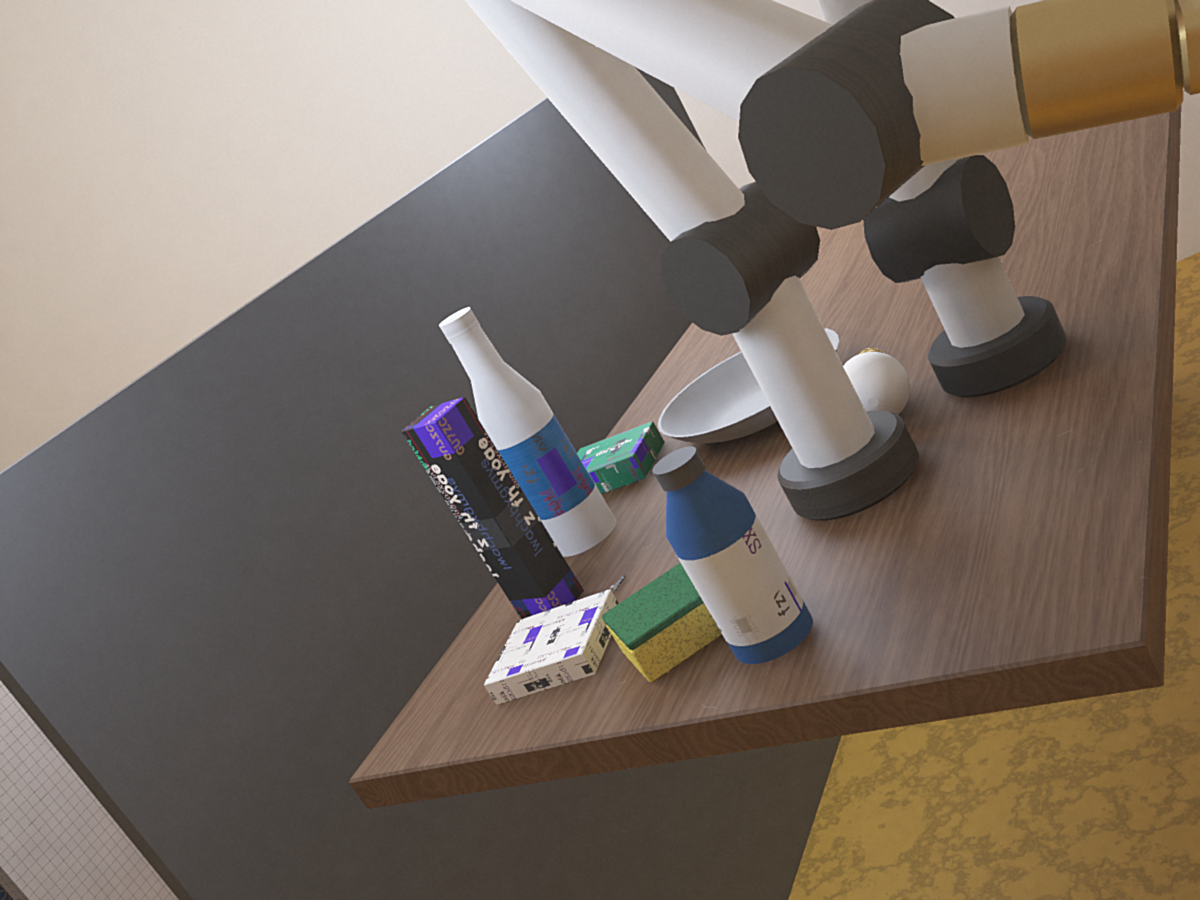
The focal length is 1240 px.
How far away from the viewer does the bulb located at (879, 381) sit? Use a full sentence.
The photo places the bulb located at (879, 381) at a depth of 97.2 cm.

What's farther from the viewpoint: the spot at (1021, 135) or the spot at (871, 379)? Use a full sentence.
Of the spot at (1021, 135) and the spot at (871, 379), the one sitting further away is the spot at (871, 379).

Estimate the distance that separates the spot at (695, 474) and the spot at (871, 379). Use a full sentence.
The spot at (695, 474) and the spot at (871, 379) are 27.9 cm apart.

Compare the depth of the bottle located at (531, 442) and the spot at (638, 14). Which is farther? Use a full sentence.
Comparing the spot at (638, 14) and the bottle located at (531, 442), the more distant object is the bottle located at (531, 442).

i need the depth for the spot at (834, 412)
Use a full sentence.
In camera coordinates, the spot at (834, 412) has a depth of 88.5 cm.

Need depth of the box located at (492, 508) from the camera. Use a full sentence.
In camera coordinates, the box located at (492, 508) has a depth of 96.4 cm.

